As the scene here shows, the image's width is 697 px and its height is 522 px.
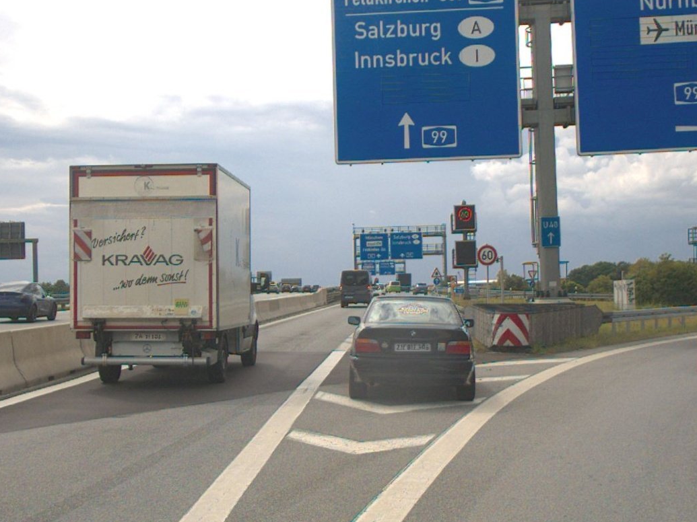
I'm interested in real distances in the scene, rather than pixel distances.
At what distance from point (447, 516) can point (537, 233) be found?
29388mm

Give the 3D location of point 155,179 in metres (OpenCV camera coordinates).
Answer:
(-2.67, -1.07, 14.88)

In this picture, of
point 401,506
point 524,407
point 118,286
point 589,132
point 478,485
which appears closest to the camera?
point 401,506

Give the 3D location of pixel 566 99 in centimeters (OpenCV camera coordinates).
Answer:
(677, -478, 3440)

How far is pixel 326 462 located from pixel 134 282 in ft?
20.7

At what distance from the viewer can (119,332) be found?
14.8 m

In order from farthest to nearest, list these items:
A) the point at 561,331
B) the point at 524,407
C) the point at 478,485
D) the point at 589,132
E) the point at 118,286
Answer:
the point at 589,132, the point at 561,331, the point at 118,286, the point at 524,407, the point at 478,485

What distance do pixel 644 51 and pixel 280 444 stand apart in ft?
87.6

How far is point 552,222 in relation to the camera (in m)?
34.4

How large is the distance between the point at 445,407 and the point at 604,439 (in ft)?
9.70

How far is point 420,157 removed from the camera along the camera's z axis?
34080 millimetres

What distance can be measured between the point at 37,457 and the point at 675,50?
28620mm

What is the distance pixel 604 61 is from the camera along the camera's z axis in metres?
34.1

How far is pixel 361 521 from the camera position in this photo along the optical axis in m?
6.99

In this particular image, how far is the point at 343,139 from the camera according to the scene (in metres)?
34.1

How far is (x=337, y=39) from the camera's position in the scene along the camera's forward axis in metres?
34.2

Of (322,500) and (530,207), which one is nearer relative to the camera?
(322,500)

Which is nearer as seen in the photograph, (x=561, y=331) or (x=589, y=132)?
(x=561, y=331)

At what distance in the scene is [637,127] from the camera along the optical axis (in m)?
34.0

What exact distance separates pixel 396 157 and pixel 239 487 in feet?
86.7

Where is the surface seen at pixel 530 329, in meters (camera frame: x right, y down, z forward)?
(4.03, 1.46, 24.40)

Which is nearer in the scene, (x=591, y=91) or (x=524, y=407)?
(x=524, y=407)

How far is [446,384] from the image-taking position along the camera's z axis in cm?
1378
